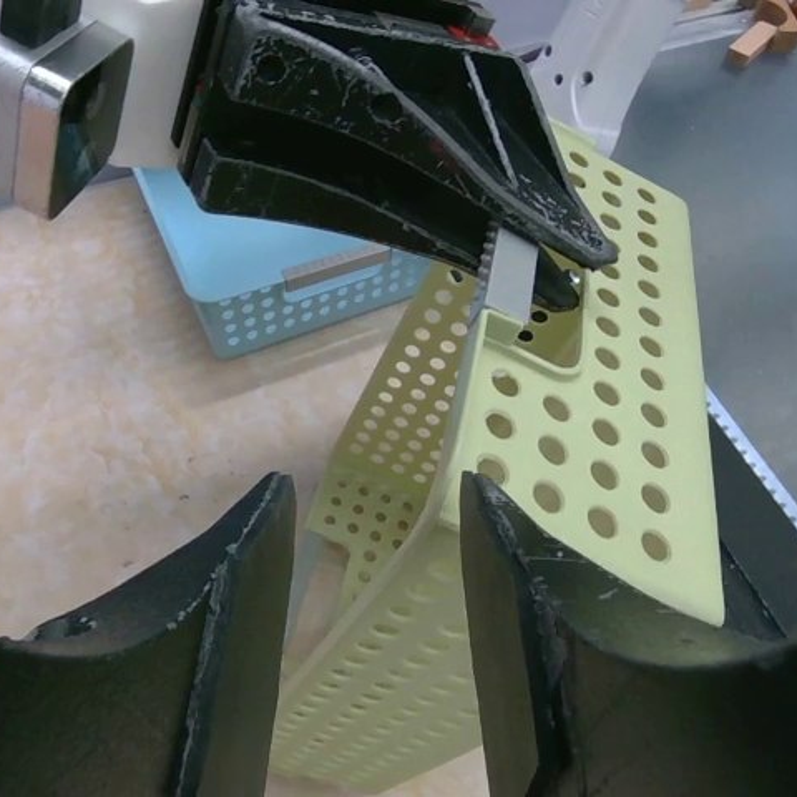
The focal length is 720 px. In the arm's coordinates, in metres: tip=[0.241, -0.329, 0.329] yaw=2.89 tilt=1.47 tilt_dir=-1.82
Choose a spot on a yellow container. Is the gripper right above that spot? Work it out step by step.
Yellow container: pixel (557, 405)
Going straight down, the gripper lands at: (383, 586)
Error right in the image ~ 0.048 m
Error up in the image ~ 0.040 m
Image right, in the arm's axes = (cos(yaw), sin(yaw)) = (cos(2.89), sin(2.89)) = (-0.969, 0.249)
Image up, in the arm's axes = (-sin(yaw), cos(yaw)) = (-0.249, -0.969)
Move = error right * image right + error up * image up = 0.048 * (-0.969, 0.249) + 0.040 * (-0.249, -0.969) = (-0.056, -0.027) m
New position = tip + move = (0.241, -0.329) + (-0.056, -0.027) = (0.185, -0.356) m
Distance to move = sqrt((-0.056)**2 + (-0.027)**2) = 0.062 m
Lined up (within 0.02 m)? 0.062 >= 0.02, so no
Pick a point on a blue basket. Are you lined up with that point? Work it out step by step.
Blue basket: pixel (278, 278)
Going straight down, the gripper lands at: (383, 586)
Error right in the image ~ -0.076 m
Error up in the image ~ 0.283 m
Image right, in the arm's axes = (cos(yaw), sin(yaw)) = (cos(2.89), sin(2.89)) = (-0.969, 0.249)
Image up, in the arm's axes = (-sin(yaw), cos(yaw)) = (-0.249, -0.969)
Move = error right * image right + error up * image up = -0.076 * (-0.969, 0.249) + 0.283 * (-0.249, -0.969) = (0.003, -0.293) m
New position = tip + move = (0.241, -0.329) + (0.003, -0.293) = (0.244, -0.622) m
Distance to move = sqrt(0.003**2 + (-0.293)**2) = 0.293 m
Lined up (within 0.02 m)? 0.293 >= 0.02, so no
